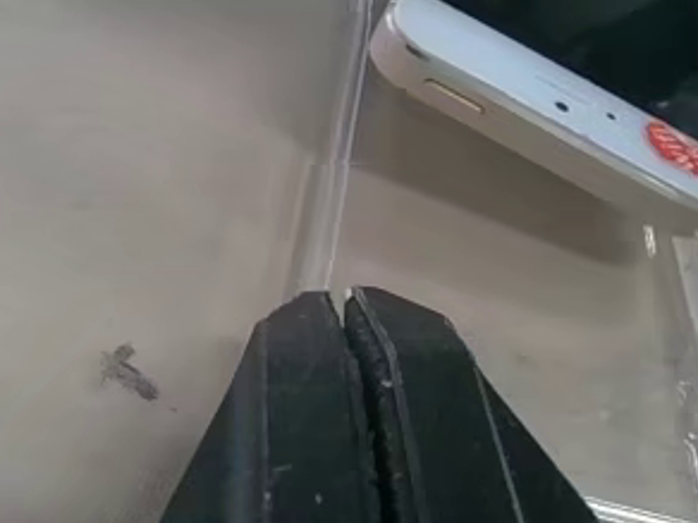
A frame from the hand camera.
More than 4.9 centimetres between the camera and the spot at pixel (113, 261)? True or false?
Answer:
True.
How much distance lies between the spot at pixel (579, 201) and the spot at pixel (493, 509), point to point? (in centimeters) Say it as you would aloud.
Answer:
Nine centimetres.
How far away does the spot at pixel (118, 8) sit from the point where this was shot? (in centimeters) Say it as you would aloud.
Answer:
Fifteen centimetres.
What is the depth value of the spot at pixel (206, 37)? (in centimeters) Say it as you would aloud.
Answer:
Fifteen centimetres.
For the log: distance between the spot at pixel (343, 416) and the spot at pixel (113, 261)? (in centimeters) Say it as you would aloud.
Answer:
Five centimetres.
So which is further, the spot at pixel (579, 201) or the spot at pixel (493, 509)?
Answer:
The spot at pixel (579, 201).
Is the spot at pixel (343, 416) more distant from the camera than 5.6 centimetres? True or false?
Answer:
True.
